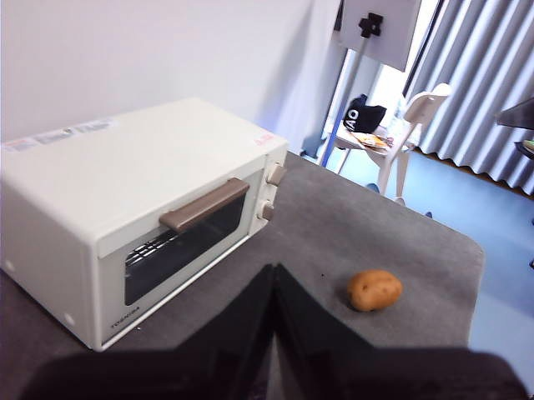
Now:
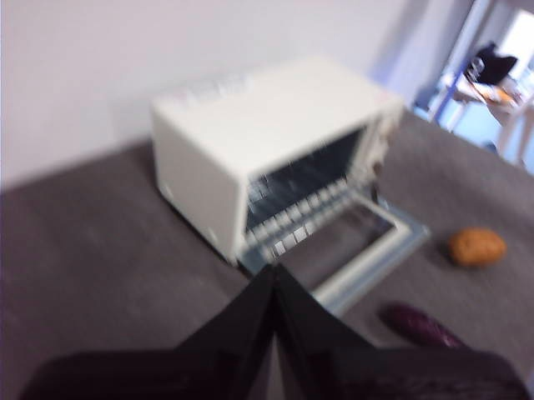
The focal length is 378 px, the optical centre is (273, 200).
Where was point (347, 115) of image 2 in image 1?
[229, 160]
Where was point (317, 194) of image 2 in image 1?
[206, 249]
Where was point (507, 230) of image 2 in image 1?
[399, 267]
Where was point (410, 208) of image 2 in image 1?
[307, 254]
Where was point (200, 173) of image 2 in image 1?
[42, 239]
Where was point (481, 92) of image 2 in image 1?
[359, 139]
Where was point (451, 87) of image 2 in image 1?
[334, 137]
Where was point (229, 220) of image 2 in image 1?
[85, 296]
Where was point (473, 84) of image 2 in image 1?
[352, 133]
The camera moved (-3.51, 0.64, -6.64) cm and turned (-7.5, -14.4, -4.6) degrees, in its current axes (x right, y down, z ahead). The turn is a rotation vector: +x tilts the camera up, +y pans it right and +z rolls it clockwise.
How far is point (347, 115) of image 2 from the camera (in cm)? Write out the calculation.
Match in image 1: (229, 160)
Lens distortion: small
Without the rotation = (229, 160) rotated by (7.5, 14.4, 4.6) degrees = (330, 109)
Parallax in x = 330 - 347 = -17 px
Pixels from centre = 330 - 273 = 57 px
Depth = (focal length * move right - pixels from centre * move ahead) / parallax = (378 * (-3.51) - 57 * (-6.64)) / (-17) = (-1326.78 - (-378.48)) / (-17) = -948.3 / (-17) = 55.8 cm
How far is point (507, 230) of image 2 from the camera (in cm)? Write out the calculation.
Match in image 1: (399, 267)
Lens distortion: small
Without the rotation = (399, 267) rotated by (7.5, 14.4, 4.6) degrees = (509, 237)
Parallax in y = 237 - 230 = 7 px, too small to triangulate
Depth by eye ~ 72.7 cm
